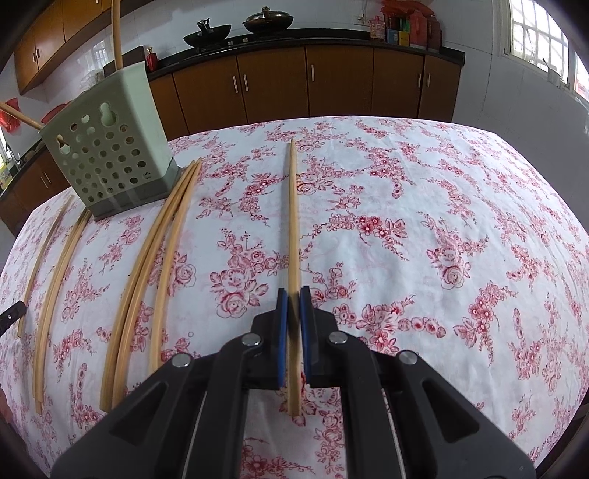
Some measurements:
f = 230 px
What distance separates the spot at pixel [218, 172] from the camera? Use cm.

It's about 22cm away.

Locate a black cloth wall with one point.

I'd need a view that shows the black cloth wall, and this one doesn't.

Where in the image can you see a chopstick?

[293, 220]

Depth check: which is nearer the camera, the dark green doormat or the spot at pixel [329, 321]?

I don't see any dark green doormat in this image.

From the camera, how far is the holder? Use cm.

It's roughly 15cm from the lens.

